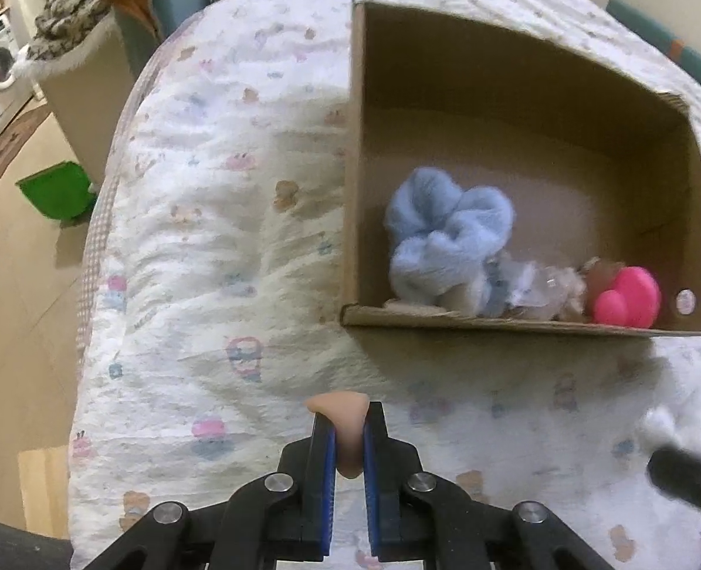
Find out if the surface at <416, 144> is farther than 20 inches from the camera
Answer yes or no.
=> No
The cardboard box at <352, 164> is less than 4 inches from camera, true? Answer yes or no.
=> No
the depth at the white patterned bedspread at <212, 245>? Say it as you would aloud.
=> Ten inches
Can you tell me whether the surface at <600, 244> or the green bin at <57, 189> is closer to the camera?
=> The surface at <600, 244>
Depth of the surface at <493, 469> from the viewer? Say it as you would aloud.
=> Seven inches
